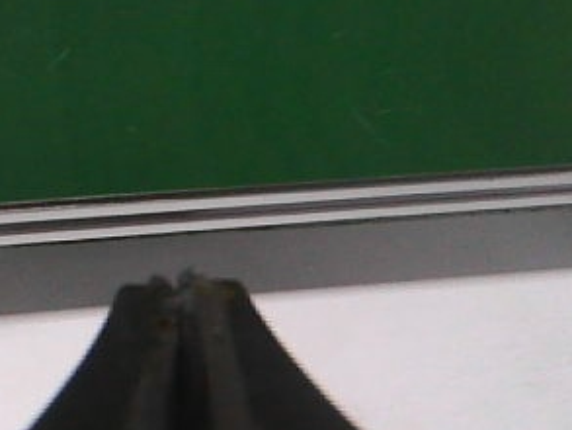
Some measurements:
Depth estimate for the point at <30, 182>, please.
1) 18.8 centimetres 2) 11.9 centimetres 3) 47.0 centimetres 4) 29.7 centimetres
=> 4) 29.7 centimetres
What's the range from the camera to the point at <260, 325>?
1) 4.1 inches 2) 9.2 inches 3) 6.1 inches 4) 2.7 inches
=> 1) 4.1 inches
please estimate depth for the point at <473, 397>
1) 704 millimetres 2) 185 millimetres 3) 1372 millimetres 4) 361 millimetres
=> 4) 361 millimetres
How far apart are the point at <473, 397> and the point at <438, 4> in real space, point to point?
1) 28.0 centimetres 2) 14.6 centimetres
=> 2) 14.6 centimetres
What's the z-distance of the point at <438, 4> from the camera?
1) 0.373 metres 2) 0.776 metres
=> 1) 0.373 metres
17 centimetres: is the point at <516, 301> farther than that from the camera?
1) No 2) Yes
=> 2) Yes
